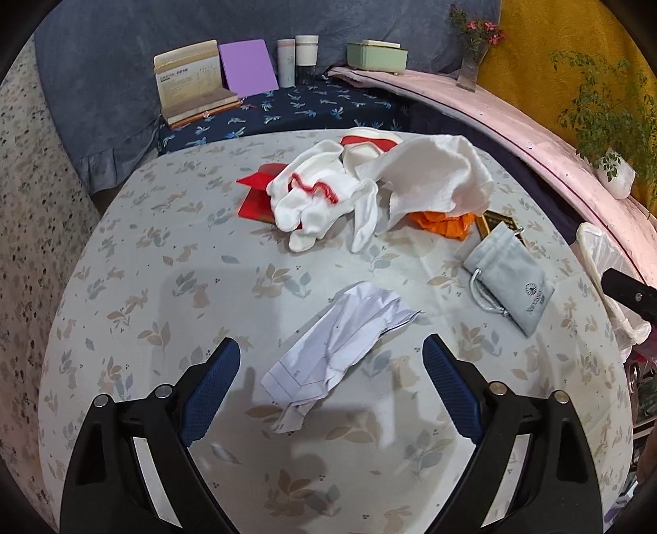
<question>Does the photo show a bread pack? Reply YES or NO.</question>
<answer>NO.</answer>
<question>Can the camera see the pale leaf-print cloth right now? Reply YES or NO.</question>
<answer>YES.</answer>
